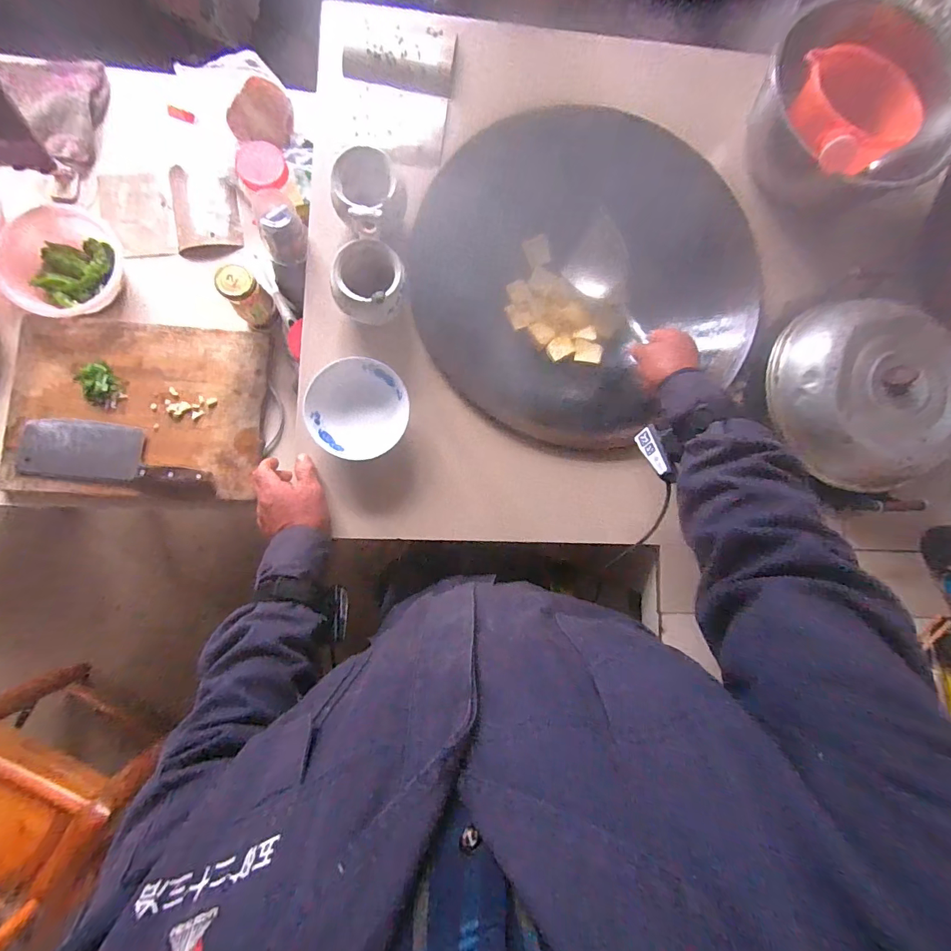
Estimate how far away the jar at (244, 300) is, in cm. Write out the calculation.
Edge pixels: (220, 267), (270, 325)
Real span ~ 12.5 cm
Span in the image = sqrt((270 - 220)**2 + (325 - 267)**2) = 77 px
Focal length ~ 430 px
Distance from the camera = focal length * real span / span in the image = 430 * 12.5 / 77 = 69.8 cm
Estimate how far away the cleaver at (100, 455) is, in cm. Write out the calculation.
Edge pixels: (14, 458), (209, 474)
Real span ~ 31.8 cm
Span in the image = sqrt((209 - 14)**2 + (474 - 458)**2) = 196 px
Distance from the camera = focal length * real span / span in the image = 430 * 31.8 / 196 = 69.8 cm
